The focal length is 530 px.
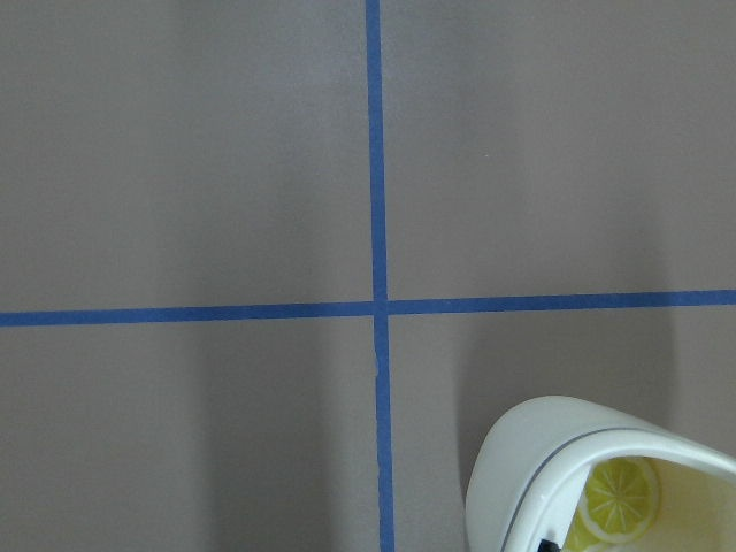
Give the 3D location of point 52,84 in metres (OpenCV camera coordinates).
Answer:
(-0.232, -0.139, 0.388)

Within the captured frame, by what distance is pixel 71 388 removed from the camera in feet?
1.236

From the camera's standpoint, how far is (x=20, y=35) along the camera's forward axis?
391mm

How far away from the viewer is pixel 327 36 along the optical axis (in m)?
0.381

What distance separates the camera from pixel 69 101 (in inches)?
15.22

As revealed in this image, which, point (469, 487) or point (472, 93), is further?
point (472, 93)

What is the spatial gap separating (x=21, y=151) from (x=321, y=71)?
22.6 centimetres

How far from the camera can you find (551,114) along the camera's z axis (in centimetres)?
37.2

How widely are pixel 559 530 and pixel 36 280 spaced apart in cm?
37.2

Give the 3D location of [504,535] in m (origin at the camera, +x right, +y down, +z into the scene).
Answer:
(0.061, 0.117, 0.239)

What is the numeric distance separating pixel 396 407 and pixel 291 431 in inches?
2.94

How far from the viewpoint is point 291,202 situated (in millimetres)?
377

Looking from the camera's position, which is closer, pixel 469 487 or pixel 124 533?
pixel 469 487

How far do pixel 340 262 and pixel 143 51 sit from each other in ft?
0.695

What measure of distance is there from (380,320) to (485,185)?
12.0cm

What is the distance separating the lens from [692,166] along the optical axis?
0.367m

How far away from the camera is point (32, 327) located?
0.380 meters

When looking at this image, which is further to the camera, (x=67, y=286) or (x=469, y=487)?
(x=67, y=286)

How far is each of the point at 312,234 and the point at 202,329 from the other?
10.2 centimetres

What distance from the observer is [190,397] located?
0.373 metres

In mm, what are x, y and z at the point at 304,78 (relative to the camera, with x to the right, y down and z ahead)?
(-47, -140, 380)
